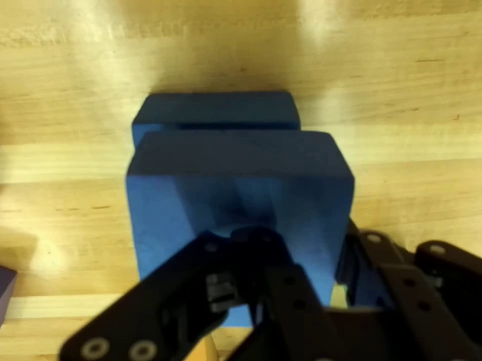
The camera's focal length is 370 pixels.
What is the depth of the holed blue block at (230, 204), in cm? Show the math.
True span ≈ 7.7 cm
Edge pixels: (127, 190), (348, 221)
Span in pixels = √((348 − 127)² + (221 − 190)²) = 223 px
Distance from the camera = focal length × true span ÷ span in pixels = 370 × 7.7 ÷ 223 = 12.8 cm
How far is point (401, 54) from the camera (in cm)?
17.5
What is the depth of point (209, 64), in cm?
18.0
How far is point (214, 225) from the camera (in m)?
0.13
